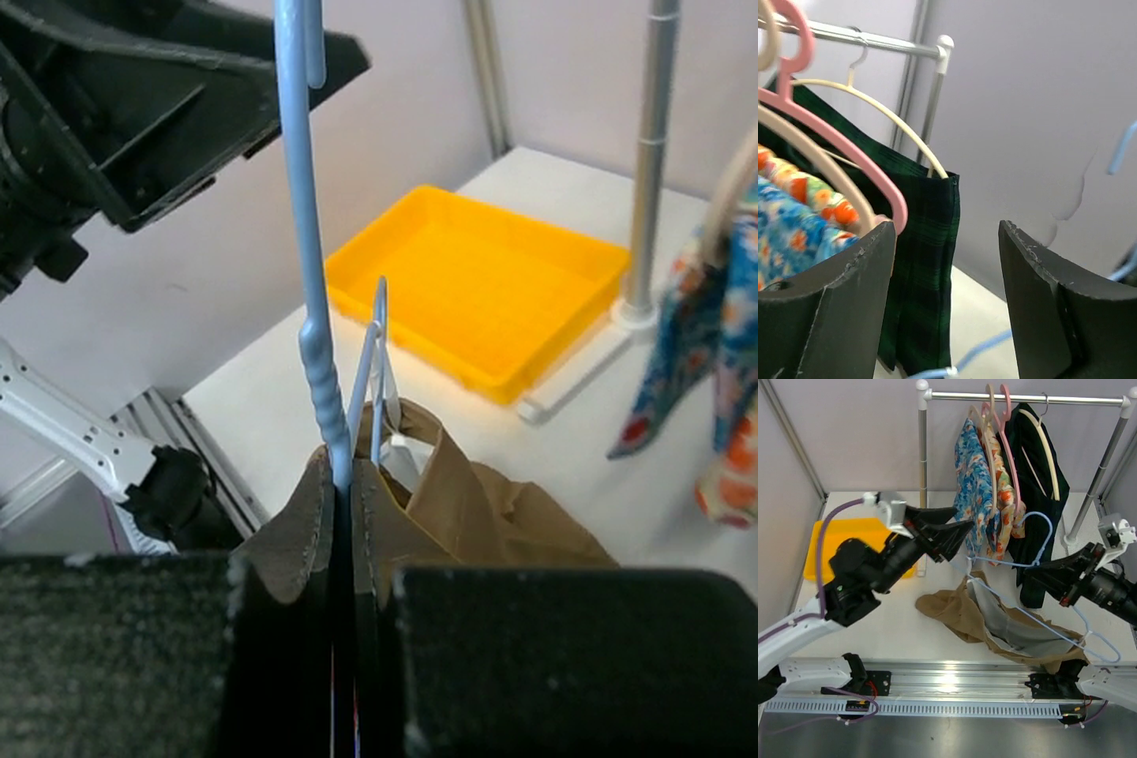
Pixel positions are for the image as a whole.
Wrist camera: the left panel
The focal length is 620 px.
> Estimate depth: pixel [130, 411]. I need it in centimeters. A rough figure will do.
91
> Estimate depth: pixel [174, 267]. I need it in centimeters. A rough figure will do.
86
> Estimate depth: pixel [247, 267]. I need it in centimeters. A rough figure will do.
93
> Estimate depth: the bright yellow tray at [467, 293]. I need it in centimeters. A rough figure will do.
86
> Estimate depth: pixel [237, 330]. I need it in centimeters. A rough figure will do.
97
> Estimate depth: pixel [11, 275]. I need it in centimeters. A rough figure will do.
33
